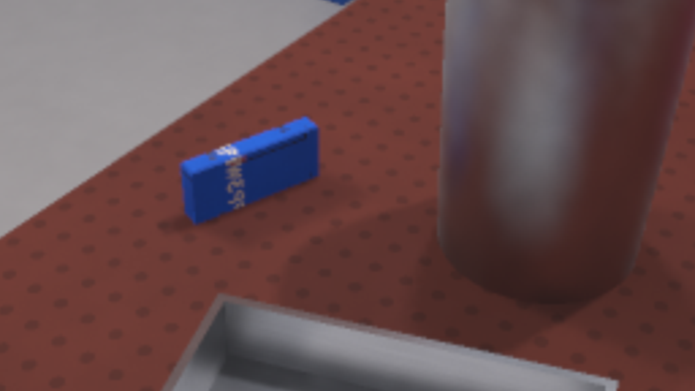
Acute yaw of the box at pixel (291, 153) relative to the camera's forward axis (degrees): 55°
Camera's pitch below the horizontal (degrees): 37°
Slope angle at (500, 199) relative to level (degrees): 88°
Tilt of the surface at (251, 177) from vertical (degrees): 0°
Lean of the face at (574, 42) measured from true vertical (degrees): 1°
